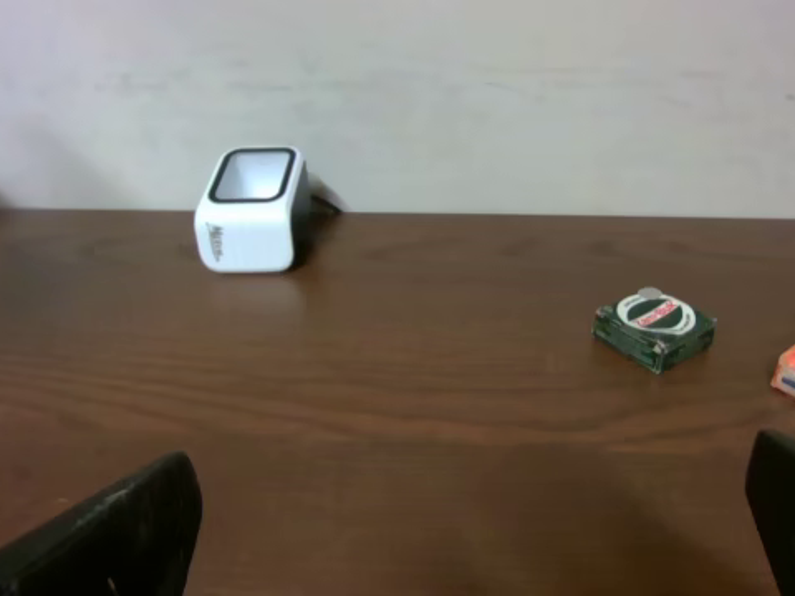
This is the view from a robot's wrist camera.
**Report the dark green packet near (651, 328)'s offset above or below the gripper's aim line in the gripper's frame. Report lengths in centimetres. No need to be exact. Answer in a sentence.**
The up/down offset of the dark green packet near (651, 328) from the tool axis, in the tool frame, is 11 centimetres down.

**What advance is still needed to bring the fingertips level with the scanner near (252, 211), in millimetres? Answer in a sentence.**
The scanner near (252, 211) lies ahead of the gripper tips, along the gripper axis, by 395 millimetres.

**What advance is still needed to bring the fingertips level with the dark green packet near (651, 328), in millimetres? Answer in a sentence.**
The dark green packet near (651, 328) lies ahead of the gripper tips, along the gripper axis, by 267 millimetres.

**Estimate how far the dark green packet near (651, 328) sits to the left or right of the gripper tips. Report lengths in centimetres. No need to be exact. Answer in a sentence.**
Seen from the wrist camera, the dark green packet near (651, 328) is offset from the fingertips by 13 centimetres right.

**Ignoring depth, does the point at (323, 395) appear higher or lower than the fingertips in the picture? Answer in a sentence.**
The point at (323, 395) is higher in the picture.

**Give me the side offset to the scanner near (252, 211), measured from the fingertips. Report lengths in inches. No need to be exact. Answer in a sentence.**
Seen from the wrist camera, the scanner near (252, 211) is offset from the fingertips by 7 inches left.

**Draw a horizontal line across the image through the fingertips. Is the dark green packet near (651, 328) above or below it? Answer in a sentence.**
In the image, the dark green packet near (651, 328) is above the fingertips.

